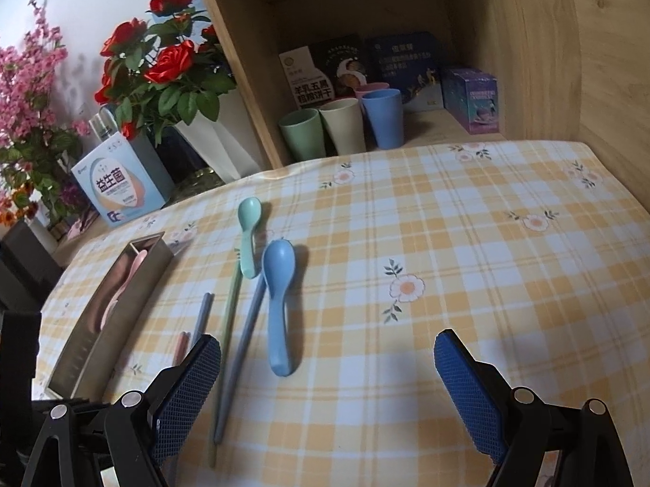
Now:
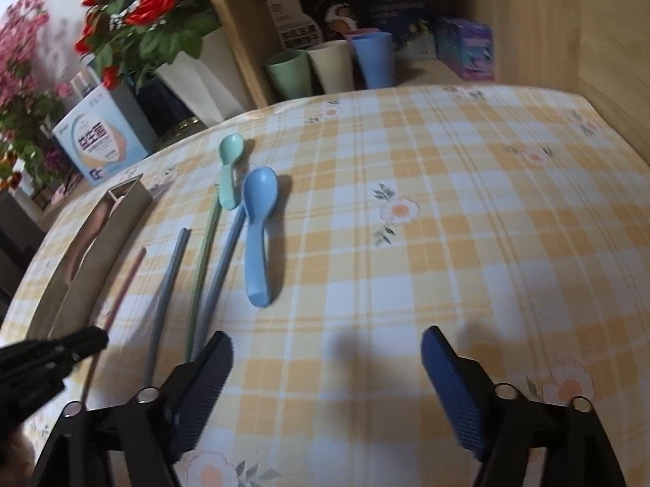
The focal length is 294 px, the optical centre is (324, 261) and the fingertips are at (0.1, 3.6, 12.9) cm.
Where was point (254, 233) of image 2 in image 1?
[275, 307]
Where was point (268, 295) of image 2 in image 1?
[289, 366]
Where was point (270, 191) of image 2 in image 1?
[288, 265]
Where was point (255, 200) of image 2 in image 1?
[275, 274]
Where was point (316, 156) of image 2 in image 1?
[331, 227]
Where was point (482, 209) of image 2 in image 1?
[482, 284]
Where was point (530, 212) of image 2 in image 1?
[527, 284]
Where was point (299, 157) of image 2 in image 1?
[314, 226]
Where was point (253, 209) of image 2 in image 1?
[273, 282]
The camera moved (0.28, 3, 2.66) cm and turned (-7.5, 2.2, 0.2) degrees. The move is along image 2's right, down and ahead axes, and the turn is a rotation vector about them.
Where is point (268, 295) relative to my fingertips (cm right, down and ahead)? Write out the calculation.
Match in image 1: (289, 366)
Lens distortion: too large to triangulate
Estimated depth: about 19.6 cm
Right of the camera = (x - centre x) * depth / focal length = (268 - 324) * 19.6 / 294 = -3.7 cm
Down from the camera = (y - centre y) * depth / focal length = (295 - 261) * 19.6 / 294 = 2.3 cm
From the fingertips = (right, down, depth) - fingertips = (-3.7, 2.3, 19.6) - (0.1, 3.6, 12.9) = (-3.8, -1.3, 6.7) cm
Between the fingers? no
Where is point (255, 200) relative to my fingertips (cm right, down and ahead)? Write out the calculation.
Match in image 1: (275, 274)
Lens distortion: small
Without the rotation = (275, 274) rotated by (7.5, -2.2, -0.2) degrees = (263, 236)
Parallax in y = 236 - 200 = 36 px
Pixels from centre = 236 - 261 = -25 px
Depth = (focal length * move down - pixels from centre * move ahead) / parallax = (294 * 3 - (-25) * 2.66) / 36 = (882 - (-66.5)) / 36 = 948.5 / 36 = 26.3 cm
Right of the camera: about -6.4 cm
Down from the camera: about -5.6 cm
From the fingertips = (right, down, depth) - fingertips = (-6.4, -5.6, 26.3) - (0.1, 3.6, 12.9) = (-6.5, -9.2, 13.4) cm
Between the fingers? no
